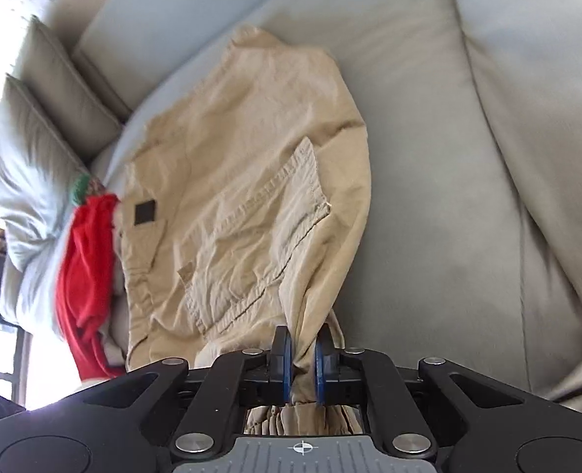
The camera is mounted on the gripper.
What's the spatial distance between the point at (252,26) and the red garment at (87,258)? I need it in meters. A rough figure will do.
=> 0.44 meters
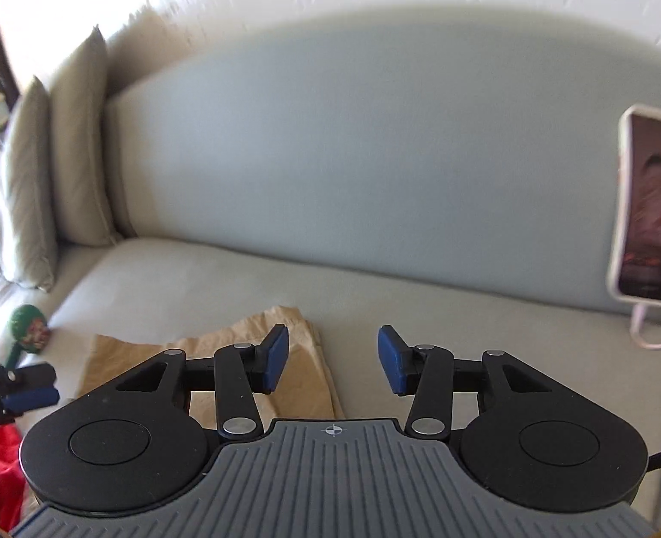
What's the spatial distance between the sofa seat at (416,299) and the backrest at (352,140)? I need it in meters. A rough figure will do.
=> 0.16 meters
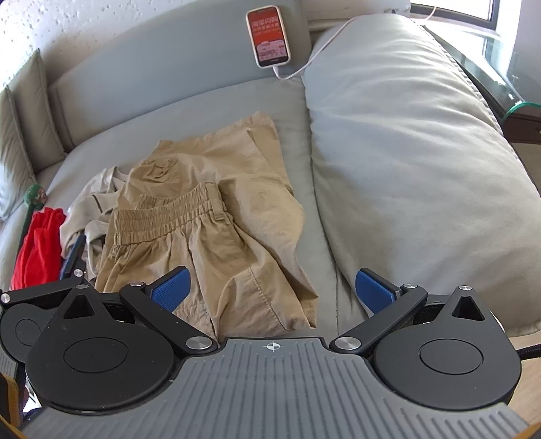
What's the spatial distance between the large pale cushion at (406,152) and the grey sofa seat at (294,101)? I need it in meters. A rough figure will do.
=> 0.29 meters
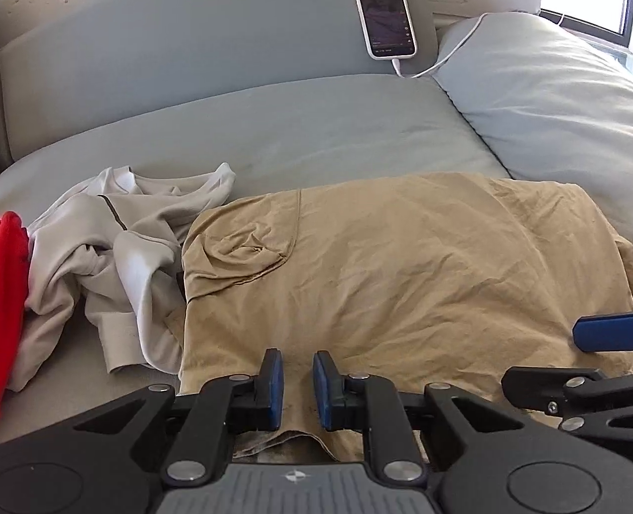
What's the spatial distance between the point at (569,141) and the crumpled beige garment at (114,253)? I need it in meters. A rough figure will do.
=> 0.42 meters
